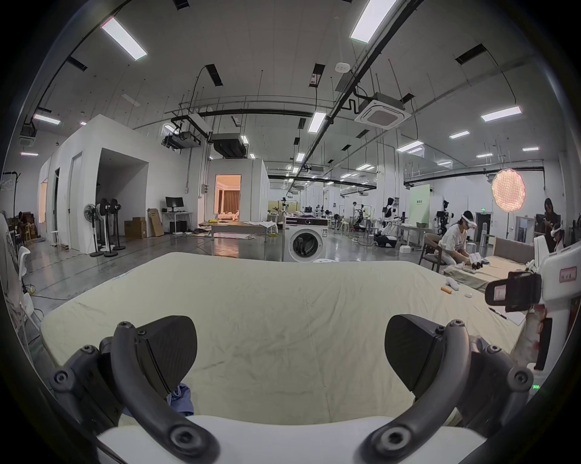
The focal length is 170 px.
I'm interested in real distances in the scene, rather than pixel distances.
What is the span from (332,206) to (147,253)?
7746 mm

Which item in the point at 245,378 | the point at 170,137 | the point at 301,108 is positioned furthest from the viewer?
the point at 301,108

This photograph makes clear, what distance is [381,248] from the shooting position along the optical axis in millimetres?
4713

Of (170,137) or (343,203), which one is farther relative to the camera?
(343,203)

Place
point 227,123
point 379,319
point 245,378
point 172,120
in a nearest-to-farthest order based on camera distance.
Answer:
point 245,378 → point 379,319 → point 172,120 → point 227,123

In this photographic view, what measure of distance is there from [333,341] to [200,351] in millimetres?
366

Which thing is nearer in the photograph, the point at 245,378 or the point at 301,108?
the point at 245,378

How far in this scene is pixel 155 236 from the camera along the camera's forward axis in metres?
4.290

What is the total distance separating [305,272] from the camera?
99.2 cm

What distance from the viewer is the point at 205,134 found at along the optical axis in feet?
16.813

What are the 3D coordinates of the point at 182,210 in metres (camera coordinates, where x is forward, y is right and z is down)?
(5.832, -4.242, -0.864)

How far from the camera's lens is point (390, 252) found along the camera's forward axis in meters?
4.176

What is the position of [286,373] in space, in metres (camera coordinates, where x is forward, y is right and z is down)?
(0.306, -0.011, 0.325)

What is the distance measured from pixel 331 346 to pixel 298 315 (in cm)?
17.9

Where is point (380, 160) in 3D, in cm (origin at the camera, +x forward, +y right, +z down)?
(675.2, 412.5, -332.3)

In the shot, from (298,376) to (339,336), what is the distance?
193 mm

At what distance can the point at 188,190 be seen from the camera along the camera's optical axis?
5927 mm

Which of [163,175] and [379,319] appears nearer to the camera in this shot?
[379,319]

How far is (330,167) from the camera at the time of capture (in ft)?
29.042

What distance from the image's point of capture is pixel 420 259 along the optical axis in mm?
2130

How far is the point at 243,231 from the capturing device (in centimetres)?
213.9

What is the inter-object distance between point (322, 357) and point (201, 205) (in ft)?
23.821

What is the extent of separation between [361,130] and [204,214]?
8418 mm
